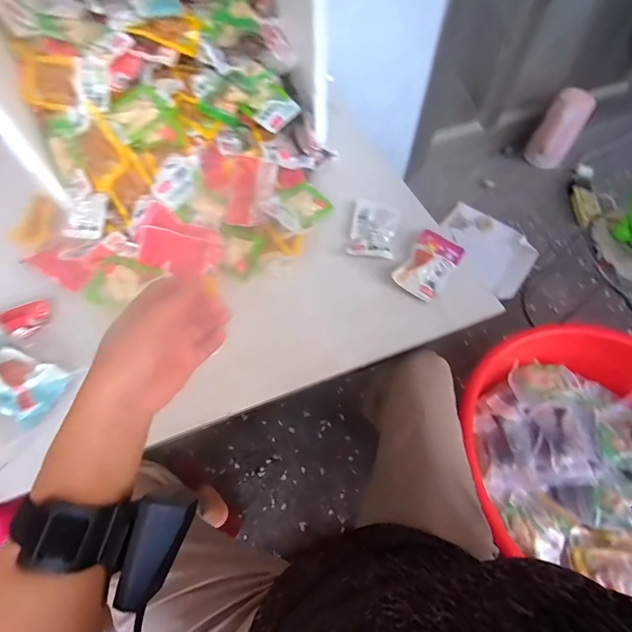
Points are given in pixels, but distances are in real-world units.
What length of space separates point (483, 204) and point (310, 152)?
3.294ft

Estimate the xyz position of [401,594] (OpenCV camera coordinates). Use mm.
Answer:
(59, 192, 236)

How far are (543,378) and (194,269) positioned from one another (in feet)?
2.907

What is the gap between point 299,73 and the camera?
0.664m

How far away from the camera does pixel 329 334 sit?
0.537m

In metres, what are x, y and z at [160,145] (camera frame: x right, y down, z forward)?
(-0.270, -0.296, 0.625)

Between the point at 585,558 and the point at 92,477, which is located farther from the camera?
the point at 585,558

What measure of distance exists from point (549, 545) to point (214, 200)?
920 millimetres

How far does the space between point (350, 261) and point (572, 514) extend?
72.8 centimetres

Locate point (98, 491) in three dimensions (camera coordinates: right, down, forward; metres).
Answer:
(-0.138, 0.111, 0.221)

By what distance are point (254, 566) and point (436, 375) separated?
37.0cm

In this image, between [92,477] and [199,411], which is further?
[199,411]

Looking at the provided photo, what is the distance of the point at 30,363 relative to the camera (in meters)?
0.489

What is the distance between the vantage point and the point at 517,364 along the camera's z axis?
907 mm

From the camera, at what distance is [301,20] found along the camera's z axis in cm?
61.1

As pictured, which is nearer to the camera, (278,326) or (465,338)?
(278,326)

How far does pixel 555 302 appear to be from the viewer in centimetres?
112.1

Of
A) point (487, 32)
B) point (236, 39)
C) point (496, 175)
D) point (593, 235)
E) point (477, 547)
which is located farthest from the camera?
point (496, 175)

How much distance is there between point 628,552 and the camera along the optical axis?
678mm

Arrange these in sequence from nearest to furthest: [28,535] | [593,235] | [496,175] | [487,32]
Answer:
[28,535]
[593,235]
[487,32]
[496,175]

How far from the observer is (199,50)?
0.643 m

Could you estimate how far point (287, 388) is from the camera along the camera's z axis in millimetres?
497

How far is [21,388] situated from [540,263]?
1.560 meters
